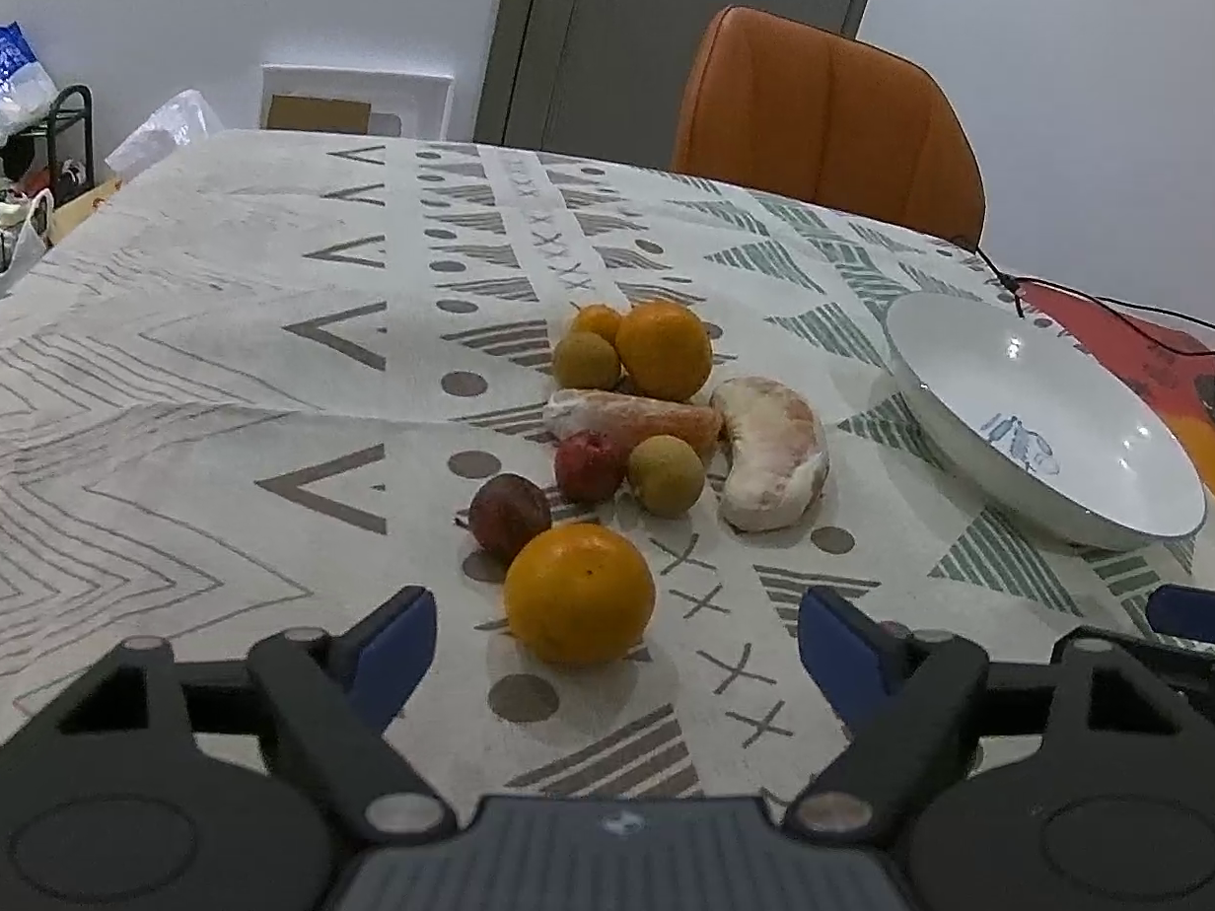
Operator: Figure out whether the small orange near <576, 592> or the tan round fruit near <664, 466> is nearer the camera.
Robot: Comparing how far the tan round fruit near <664, 466> and the small orange near <576, 592> are from the camera, the nearer is the small orange.
